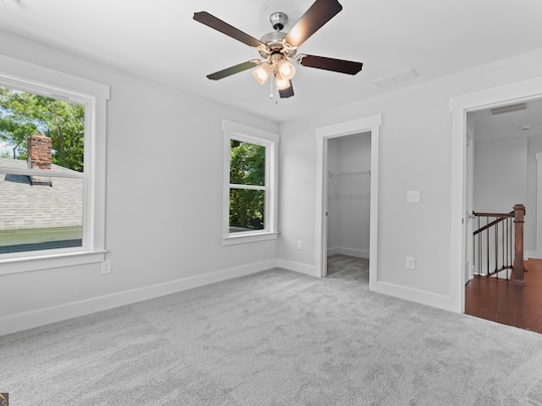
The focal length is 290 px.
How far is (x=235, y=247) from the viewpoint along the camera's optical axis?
4.14 m

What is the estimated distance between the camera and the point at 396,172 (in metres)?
3.42

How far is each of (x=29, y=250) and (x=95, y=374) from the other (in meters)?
1.38

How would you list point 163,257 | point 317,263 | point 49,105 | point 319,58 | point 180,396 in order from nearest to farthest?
point 180,396
point 319,58
point 49,105
point 163,257
point 317,263

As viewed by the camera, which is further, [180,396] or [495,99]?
[495,99]

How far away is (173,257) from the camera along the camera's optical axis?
3.43 metres

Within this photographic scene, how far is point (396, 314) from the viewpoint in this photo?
286 cm

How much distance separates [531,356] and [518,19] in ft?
8.03

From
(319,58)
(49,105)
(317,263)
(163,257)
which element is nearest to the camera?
(319,58)

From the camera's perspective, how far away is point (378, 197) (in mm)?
3569

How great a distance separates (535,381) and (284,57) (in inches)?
105

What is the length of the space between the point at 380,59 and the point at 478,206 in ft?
15.8

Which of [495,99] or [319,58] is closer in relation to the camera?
[319,58]

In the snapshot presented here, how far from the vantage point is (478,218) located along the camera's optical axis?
17.5 feet

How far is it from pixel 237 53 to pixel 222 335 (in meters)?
2.46

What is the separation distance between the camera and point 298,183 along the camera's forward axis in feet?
14.8

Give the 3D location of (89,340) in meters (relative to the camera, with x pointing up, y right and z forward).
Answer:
(-1.08, -1.43, 2.25)

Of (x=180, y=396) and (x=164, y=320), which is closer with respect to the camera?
(x=180, y=396)

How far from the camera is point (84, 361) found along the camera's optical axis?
1954 mm

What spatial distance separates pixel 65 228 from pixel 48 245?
0.20 meters

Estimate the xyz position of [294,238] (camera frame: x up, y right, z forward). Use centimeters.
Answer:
(-57, 37, 458)

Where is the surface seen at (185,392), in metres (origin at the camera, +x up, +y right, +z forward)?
(-1.11, -0.50, 1.67)

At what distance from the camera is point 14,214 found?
2.40m
